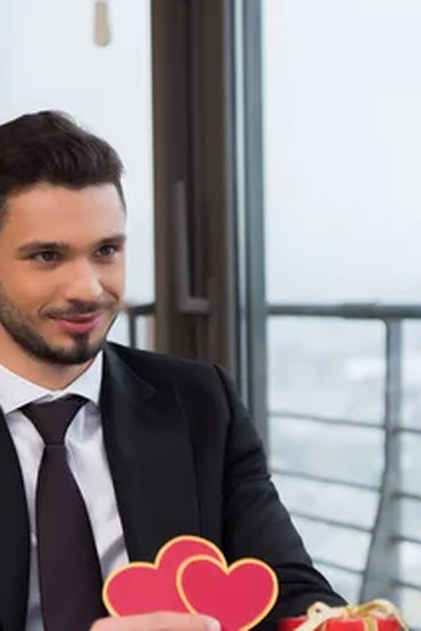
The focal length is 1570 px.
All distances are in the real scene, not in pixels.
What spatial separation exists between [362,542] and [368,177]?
34.9 inches

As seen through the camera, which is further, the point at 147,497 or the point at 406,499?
the point at 406,499

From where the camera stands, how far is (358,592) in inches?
141

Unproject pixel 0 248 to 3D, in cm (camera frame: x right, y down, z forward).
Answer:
(-27, -9, 202)

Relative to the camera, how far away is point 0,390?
193cm

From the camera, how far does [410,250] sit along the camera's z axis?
3.09 metres

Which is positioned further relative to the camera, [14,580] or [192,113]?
[192,113]

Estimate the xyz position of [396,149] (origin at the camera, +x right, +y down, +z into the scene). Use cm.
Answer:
(36, -33, 310)

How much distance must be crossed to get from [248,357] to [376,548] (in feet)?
1.71

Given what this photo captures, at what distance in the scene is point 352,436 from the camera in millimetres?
3403

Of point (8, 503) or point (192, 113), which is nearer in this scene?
point (8, 503)

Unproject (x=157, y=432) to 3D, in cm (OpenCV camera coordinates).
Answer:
(-7, 15, 198)

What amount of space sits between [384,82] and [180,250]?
647 mm

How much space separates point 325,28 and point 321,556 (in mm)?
1230

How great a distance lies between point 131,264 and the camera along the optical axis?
3813 millimetres

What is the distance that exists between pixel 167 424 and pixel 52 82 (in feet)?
7.67

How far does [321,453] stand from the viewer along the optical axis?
3.48 m

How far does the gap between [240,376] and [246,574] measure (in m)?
2.10

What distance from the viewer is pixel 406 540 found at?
136 inches

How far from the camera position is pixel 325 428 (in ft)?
11.2

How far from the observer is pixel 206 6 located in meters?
3.51
